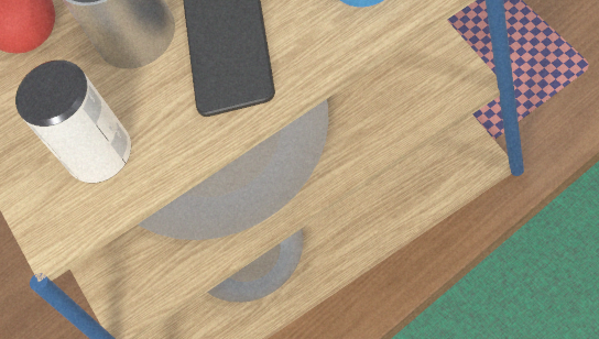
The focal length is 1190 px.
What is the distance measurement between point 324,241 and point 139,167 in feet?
1.356

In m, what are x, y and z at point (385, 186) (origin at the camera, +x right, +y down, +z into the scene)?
(0.108, 0.021, 1.491)

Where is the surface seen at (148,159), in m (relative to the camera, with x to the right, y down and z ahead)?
(-0.142, -0.010, 1.118)

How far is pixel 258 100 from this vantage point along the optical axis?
111.2 cm

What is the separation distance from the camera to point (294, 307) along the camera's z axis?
1.447 meters

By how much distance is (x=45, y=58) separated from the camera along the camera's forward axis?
1197 millimetres

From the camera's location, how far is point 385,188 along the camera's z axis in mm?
1490

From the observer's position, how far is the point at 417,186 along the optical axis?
4.862 ft

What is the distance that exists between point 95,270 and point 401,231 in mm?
382

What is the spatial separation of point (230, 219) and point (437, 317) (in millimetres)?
940

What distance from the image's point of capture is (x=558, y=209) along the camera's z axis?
2177 mm

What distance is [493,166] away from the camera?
1.471 metres

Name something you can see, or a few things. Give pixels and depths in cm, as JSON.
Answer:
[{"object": "phone", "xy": [227, 42], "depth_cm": 114.7}, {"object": "can", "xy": [73, 121], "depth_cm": 102.1}, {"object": "mug", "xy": [123, 15], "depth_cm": 109.5}]

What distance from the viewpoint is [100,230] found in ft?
3.593
